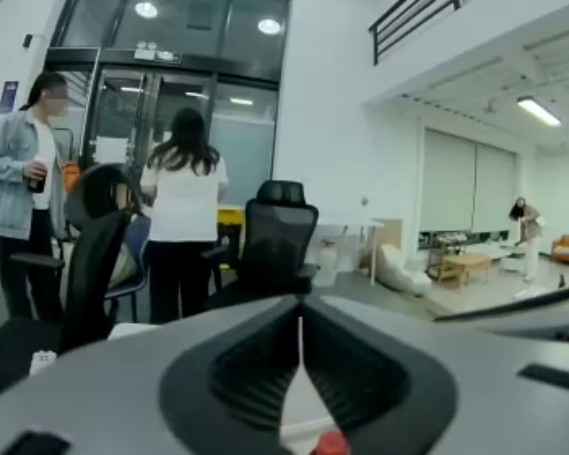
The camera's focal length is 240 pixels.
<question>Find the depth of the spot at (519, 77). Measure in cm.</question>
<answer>172.4 centimeters</answer>
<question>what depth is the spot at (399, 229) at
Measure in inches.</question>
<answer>136.9 inches</answer>
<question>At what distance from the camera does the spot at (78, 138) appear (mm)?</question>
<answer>2519 millimeters</answer>
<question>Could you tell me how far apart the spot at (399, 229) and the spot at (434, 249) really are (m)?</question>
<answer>0.890 meters</answer>
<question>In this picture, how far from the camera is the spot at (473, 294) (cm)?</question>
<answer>281.0 centimeters</answer>
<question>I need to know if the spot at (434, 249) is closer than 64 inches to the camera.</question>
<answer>no</answer>
